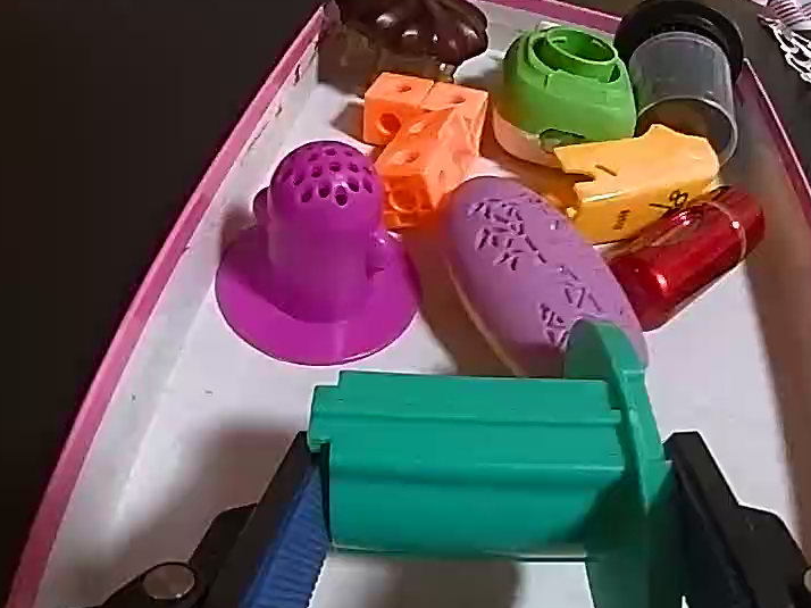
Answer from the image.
(1) I need the red cylinder at the brown knobbed lid at pixel (409, 10). Do I move it left or right in the picture?
Solution: left
(2) quick one: does the pink-rimmed white tray at pixel (149, 329) move right or left to get to the grey jar?
Solution: right
(3) On screen, must the brown knobbed lid at pixel (409, 10) move down or up to reach the lilac oval case at pixel (541, 280)?
Solution: down
(4) Toward the lilac oval case at pixel (541, 280): does the grey jar go closer to the camera or farther from the camera?
Solution: closer
(5) Which way does the red cylinder have to go in the picture to reach the green lid at pixel (569, 84)? Up or down?
Solution: up
(6) Against the pink-rimmed white tray at pixel (149, 329), is the grey jar farther from or nearer to the camera? Reply farther or closer.
Solution: farther
(7) Which vertical direction in the frame gets the grey jar over to the lilac oval case at pixel (541, 280)?
Solution: down
(8) Horizontal direction for moving the lilac oval case at pixel (541, 280) to the brown knobbed lid at pixel (409, 10)? (left/right)
Solution: left
